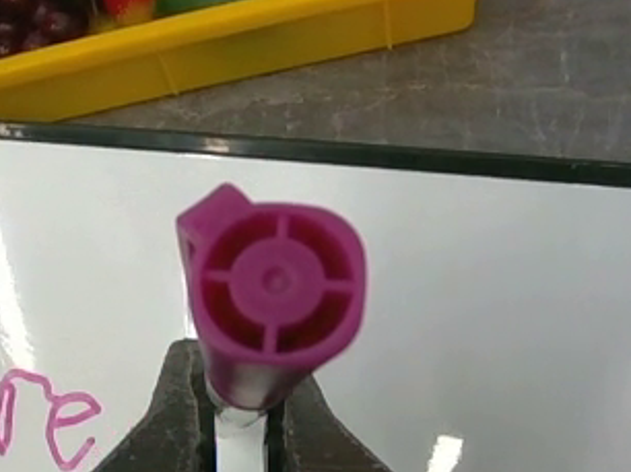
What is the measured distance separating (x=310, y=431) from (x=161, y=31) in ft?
1.131

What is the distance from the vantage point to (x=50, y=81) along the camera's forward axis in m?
0.439

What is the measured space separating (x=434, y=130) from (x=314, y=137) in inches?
2.53

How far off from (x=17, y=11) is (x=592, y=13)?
32.9 centimetres

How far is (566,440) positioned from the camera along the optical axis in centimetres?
19.2

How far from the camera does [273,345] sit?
63 millimetres

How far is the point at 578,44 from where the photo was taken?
0.452 m

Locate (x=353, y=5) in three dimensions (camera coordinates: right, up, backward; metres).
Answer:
(0.019, 0.117, -0.417)

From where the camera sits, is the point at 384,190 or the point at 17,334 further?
the point at 17,334

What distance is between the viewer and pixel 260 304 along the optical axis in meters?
0.062

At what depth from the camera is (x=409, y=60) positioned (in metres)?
0.464

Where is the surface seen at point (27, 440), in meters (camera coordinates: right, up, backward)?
(-0.085, -0.060, -0.230)

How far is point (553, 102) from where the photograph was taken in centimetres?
43.6

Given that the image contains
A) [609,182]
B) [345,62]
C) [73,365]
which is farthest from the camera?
[345,62]

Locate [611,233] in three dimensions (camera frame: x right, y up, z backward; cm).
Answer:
(6.6, 0.0, -18.6)

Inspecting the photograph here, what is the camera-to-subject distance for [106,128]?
215 millimetres

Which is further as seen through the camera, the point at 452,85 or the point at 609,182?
the point at 452,85

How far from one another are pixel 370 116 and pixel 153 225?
0.253 metres

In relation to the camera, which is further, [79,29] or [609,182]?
[79,29]

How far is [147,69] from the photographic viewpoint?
0.445m

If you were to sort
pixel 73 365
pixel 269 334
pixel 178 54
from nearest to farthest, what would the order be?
pixel 269 334
pixel 73 365
pixel 178 54

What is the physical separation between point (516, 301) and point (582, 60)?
292 mm

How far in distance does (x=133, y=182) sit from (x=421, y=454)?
103 mm
